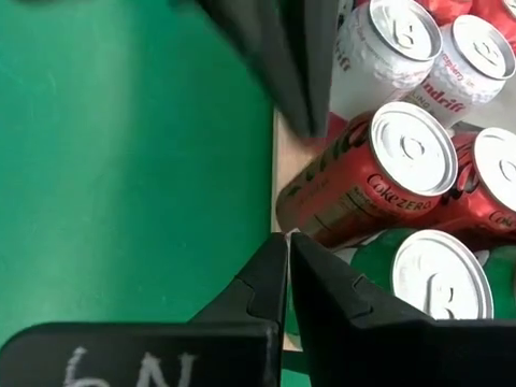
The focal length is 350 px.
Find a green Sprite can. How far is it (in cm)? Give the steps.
Pixel: (419, 263)
Edges: (373, 237), (492, 305)
Apparent size = √((492 - 373)² + (305 - 237)²) = 137 px
Real size ≈ 6.1 cm
Distance = focal length × real size / apparent size = 350 × 6.1 / 137 = 15.6 cm
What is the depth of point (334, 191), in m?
0.182
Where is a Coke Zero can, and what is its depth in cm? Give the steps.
Pixel: (378, 177)
Edges: (331, 146), (403, 220)
Apparent size = √((403 - 331)² + (220 - 146)²) = 103 px
Real size ≈ 5.2 cm
Distance = focal length × real size / apparent size = 350 × 5.2 / 103 = 17.7 cm
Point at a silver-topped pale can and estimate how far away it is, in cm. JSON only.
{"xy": [474, 66], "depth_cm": 22.8}
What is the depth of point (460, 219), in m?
0.193
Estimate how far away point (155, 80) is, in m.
0.334
